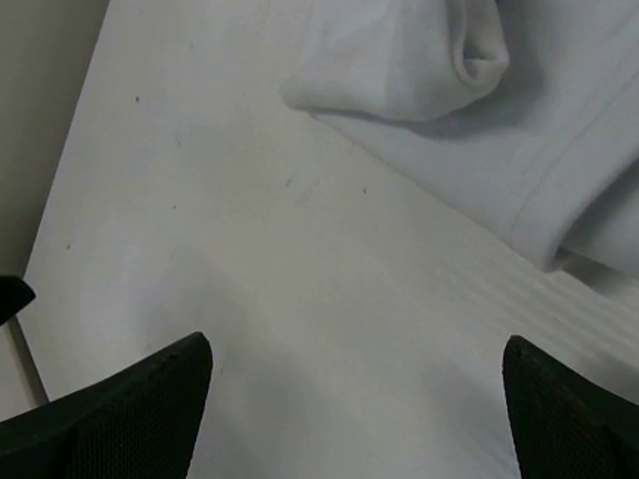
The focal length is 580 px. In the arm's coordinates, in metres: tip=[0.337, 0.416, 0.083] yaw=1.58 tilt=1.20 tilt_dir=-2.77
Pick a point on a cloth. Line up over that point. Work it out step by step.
Cloth: at (627, 19)
Spot straight below the gripper: (485, 357)
Error right in the image ~ 0.066 m
Error up in the image ~ 0.076 m
Image right, in the arm's axes = (cos(yaw), sin(yaw)) = (cos(1.58), sin(1.58)) = (-0.009, 1.000)
Image up, in the arm's axes = (-sin(yaw), cos(yaw)) = (-1.000, -0.009)
Move = error right * image right + error up * image up = 0.066 * (-0.009, 1.000) + 0.076 * (-1.000, -0.009) = (-0.077, 0.065) m
Goal = tip + move = (0.337, 0.416) + (-0.077, 0.065) = (0.260, 0.481) m
Length of the move = sqrt((-0.077)**2 + 0.065**2) = 0.101 m
Lined up before the move (within 0.02 m)? 0.101 >= 0.02, so no
